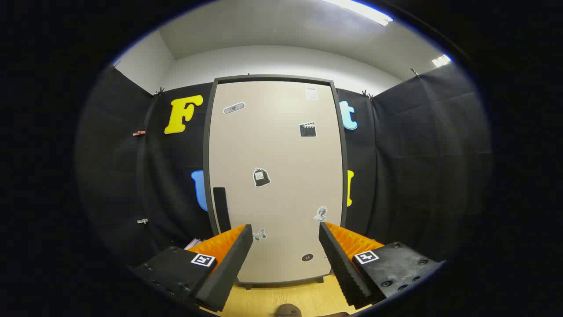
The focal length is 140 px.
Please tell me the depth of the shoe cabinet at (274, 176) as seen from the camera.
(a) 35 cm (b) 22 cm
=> a
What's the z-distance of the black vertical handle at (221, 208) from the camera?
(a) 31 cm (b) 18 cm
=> a
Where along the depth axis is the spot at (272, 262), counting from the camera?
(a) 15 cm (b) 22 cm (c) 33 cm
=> c
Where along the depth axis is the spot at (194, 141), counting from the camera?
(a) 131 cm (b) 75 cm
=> b
